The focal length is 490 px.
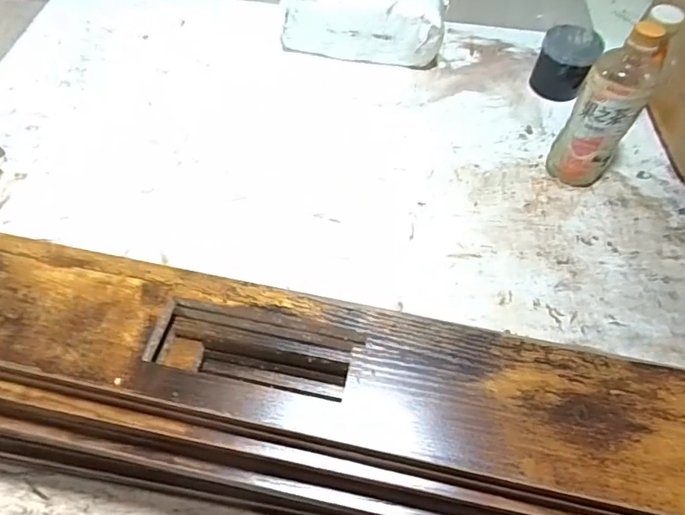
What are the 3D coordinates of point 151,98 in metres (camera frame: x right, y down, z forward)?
(-0.285, -0.238, 0.729)

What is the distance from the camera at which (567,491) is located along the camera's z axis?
0.833ft

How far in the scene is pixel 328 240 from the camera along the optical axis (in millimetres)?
600

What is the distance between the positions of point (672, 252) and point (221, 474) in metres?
0.582

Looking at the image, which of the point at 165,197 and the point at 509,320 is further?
the point at 165,197

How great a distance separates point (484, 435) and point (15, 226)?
0.597m

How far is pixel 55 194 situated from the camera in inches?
24.58

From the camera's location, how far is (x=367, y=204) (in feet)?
2.056

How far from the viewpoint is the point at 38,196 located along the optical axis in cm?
62.2

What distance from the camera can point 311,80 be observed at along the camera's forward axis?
77.5cm

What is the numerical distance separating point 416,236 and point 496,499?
367 mm

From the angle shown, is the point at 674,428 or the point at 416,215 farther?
the point at 416,215

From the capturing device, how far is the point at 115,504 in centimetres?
43.0

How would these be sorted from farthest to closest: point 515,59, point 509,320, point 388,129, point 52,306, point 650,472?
point 515,59 > point 388,129 > point 509,320 > point 52,306 > point 650,472

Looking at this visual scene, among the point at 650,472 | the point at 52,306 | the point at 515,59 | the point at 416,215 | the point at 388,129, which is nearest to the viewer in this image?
the point at 650,472

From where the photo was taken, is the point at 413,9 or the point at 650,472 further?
the point at 413,9

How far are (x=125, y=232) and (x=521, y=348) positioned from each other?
490mm

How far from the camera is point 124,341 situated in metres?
0.292

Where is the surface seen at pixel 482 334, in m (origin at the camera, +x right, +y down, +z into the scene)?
(0.087, 0.048, 0.302)

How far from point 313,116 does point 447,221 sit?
26.0 centimetres

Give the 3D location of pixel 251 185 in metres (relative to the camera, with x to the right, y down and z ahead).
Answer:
(-0.120, -0.095, 0.643)

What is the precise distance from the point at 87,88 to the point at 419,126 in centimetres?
50.3

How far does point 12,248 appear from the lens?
32.5 centimetres
